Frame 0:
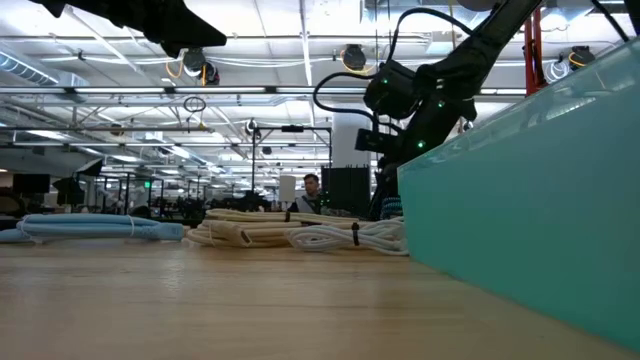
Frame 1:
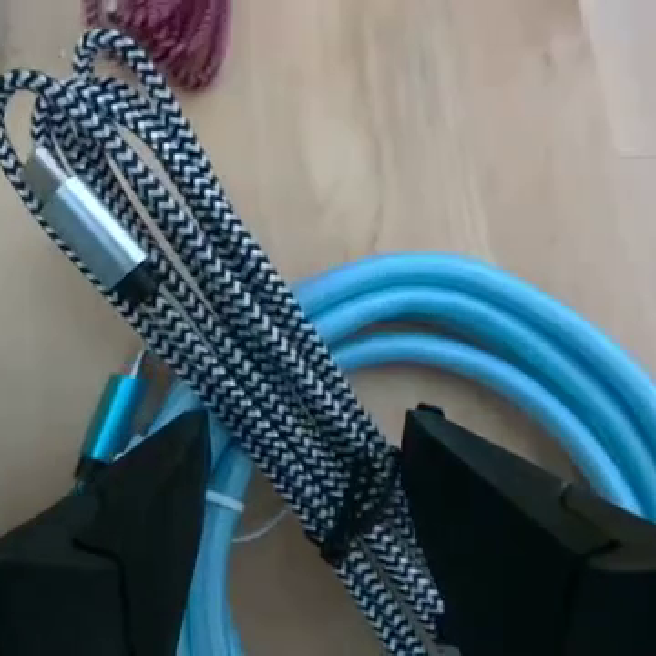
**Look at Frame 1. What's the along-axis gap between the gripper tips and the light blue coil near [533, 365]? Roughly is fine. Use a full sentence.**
Depth-wise, along the approach, the light blue coil near [533, 365] lies in front of the fingers by 2 centimetres.

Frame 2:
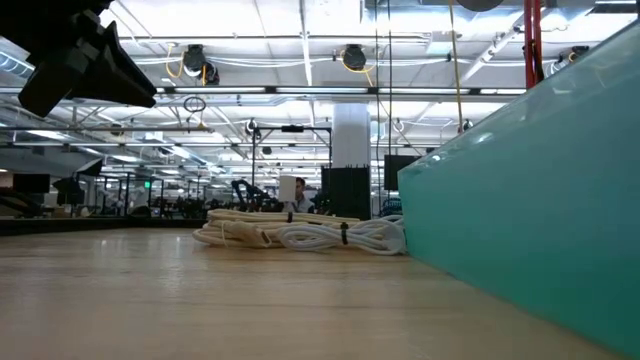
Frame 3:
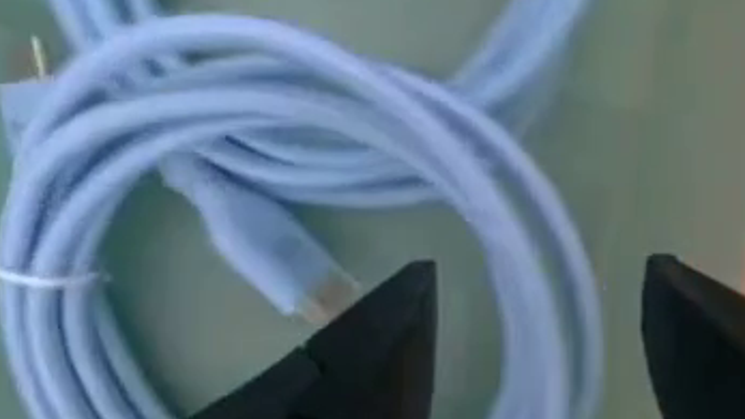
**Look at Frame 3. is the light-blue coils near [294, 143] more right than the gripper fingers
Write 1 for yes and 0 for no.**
0

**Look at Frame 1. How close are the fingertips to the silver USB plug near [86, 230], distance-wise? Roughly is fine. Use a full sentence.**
The Euclidean distance from the gripper fingertips to the silver USB plug near [86, 230] is 5 centimetres.

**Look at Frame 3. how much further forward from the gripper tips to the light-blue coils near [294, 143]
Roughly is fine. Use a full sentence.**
Only counting the approach direction, the light-blue coils near [294, 143] are forward of the fingertip plane by 7 centimetres.

